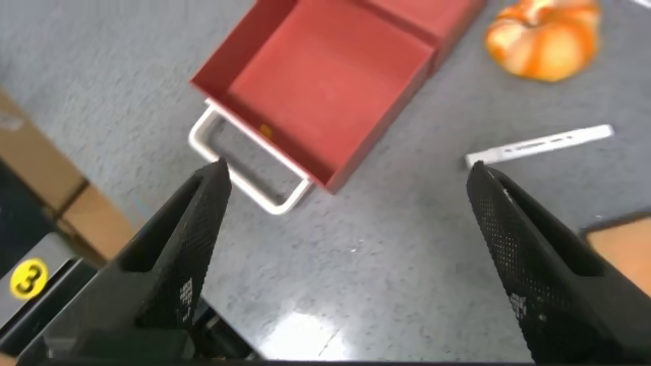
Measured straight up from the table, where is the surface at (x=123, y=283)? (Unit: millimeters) Its height is 291mm.
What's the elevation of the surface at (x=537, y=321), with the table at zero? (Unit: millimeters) It's 261mm up.
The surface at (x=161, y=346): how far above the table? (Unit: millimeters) It's 298mm up.
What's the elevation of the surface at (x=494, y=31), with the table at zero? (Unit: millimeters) It's 22mm up.
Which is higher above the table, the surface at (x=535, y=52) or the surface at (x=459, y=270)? The surface at (x=535, y=52) is higher.
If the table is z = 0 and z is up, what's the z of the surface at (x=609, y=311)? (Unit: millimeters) It's 279mm up.
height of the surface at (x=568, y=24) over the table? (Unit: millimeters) It's 46mm up.
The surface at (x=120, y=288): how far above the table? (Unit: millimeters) Its height is 292mm.
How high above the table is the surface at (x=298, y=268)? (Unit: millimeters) Its height is 0mm.
